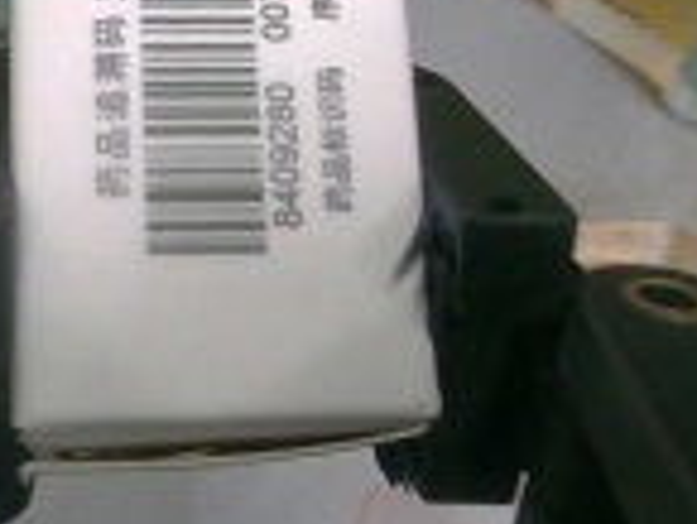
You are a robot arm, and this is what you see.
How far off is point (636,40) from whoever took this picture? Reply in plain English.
Point (636,40) sits about 23.4 cm away.
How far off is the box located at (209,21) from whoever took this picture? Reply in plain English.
The box located at (209,21) sits about 9.3 cm away.
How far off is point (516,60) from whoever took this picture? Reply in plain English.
Point (516,60) sits about 22.4 cm away.
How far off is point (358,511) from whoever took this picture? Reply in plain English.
Point (358,511) sits about 19.3 cm away.
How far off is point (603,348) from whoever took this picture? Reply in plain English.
Point (603,348) sits about 8.0 cm away.
